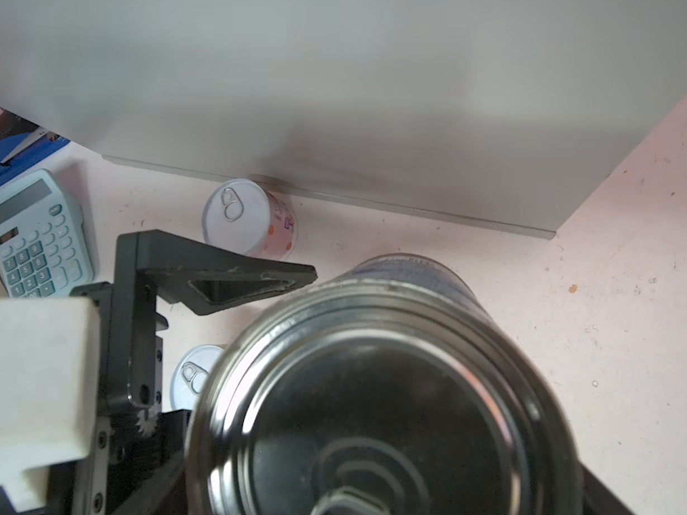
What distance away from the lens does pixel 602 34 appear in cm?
11.0

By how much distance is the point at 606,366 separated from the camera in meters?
0.306

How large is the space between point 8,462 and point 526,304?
0.343 metres

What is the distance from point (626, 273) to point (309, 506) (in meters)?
0.342

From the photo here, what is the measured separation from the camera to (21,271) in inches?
19.98

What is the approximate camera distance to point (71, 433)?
9.5cm

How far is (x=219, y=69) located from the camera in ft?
0.655

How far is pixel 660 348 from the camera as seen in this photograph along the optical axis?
295 millimetres

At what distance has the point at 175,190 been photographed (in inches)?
18.80

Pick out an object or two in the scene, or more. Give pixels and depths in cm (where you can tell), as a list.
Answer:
- short pale blue can (196, 377)
- pink can (248, 217): 36.8 cm
- tall blue Progresso can (380, 428): 8.6 cm

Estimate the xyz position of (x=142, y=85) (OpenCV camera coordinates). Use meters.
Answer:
(-0.125, -0.102, 0.247)

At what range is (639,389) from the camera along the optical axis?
296 mm

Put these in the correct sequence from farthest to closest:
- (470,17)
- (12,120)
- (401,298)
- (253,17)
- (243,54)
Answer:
(12,120), (243,54), (253,17), (470,17), (401,298)

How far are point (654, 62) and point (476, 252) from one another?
247 millimetres

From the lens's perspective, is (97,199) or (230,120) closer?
(230,120)

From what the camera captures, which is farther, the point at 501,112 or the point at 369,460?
the point at 501,112

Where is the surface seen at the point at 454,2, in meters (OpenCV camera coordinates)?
(0.036, -0.076, 0.115)
